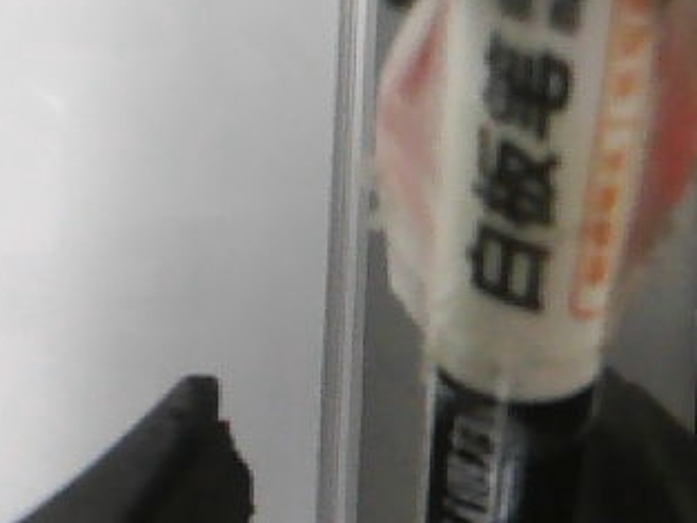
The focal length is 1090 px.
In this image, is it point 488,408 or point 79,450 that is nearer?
point 488,408

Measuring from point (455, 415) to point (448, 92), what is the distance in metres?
0.028

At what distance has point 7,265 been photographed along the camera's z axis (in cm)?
27.5

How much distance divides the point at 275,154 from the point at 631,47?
0.271m

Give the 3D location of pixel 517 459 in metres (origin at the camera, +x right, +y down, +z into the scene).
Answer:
(0.014, 0.017, 0.092)

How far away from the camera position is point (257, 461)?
338 millimetres

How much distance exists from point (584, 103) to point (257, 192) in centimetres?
26.4

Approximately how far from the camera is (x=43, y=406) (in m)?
0.284

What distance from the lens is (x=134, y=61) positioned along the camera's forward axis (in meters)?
0.302

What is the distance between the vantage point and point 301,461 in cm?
35.2

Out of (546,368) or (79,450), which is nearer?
(546,368)

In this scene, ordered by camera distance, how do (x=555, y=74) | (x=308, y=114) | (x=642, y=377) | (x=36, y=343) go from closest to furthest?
(x=555, y=74)
(x=36, y=343)
(x=308, y=114)
(x=642, y=377)

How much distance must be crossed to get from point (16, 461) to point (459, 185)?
0.223 meters

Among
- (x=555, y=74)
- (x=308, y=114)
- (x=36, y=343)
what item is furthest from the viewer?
(x=308, y=114)

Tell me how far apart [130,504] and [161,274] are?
0.730ft

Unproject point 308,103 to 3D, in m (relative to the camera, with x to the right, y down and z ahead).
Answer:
(-0.013, -0.051, 0.351)

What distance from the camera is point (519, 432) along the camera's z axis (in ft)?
0.296

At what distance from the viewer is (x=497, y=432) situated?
0.298 ft

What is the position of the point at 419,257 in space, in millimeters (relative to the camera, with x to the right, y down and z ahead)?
(6, 0, 96)

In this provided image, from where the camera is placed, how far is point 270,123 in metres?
0.340

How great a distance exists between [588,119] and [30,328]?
22.7 centimetres

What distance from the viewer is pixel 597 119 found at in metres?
0.077

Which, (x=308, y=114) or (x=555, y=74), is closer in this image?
(x=555, y=74)
